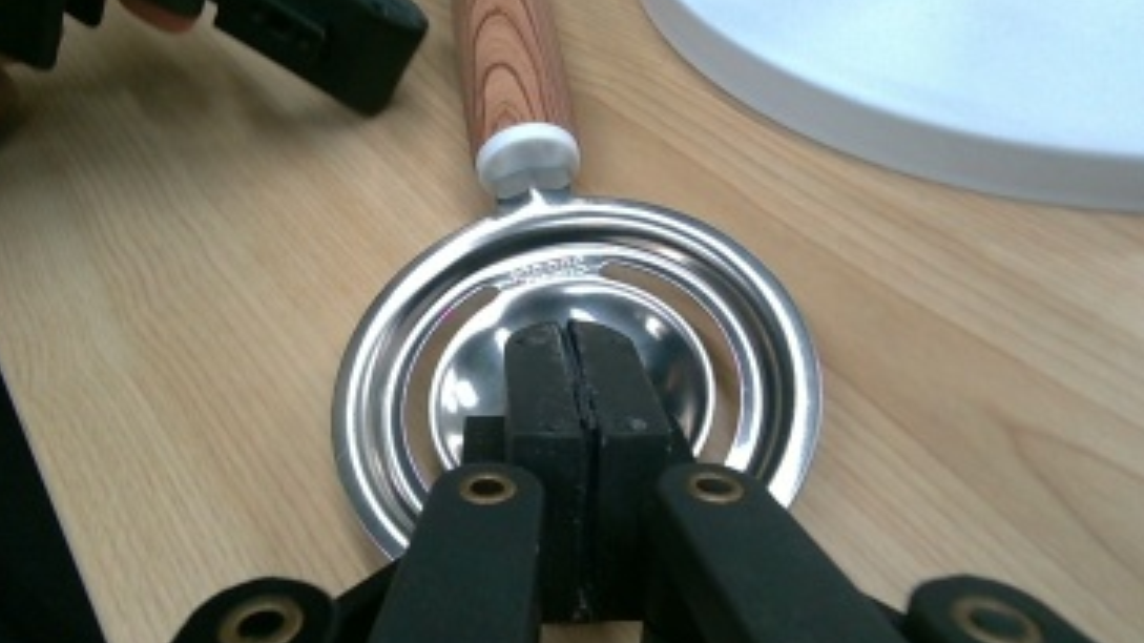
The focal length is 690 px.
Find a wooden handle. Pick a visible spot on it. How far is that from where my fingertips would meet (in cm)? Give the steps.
Where the fingertips would meet: pixel (574, 411), depth ≈ 11.2 cm
Wooden handle: pixel (512, 67), depth ≈ 13.5 cm
Forward = object depth − fingertip depth = 13.5 − 11.2 = 2.3 cm
Right of the fingertips ≈ -1.0 cm
Down from the fingertips ≈ -6.6 cm
Straight-line distance = √(forward² + right² + down²) = √(2.3² + (-1.0)² + (-6.6)²) = 7.1 cm
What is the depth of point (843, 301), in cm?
12.1
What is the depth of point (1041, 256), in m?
0.12
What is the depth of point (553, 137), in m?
0.11
